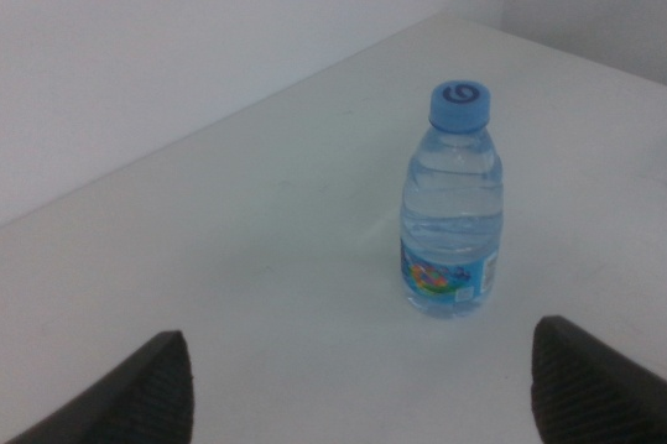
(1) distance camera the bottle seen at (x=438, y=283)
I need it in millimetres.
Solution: 374 mm
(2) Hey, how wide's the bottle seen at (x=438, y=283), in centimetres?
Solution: 6.1 cm
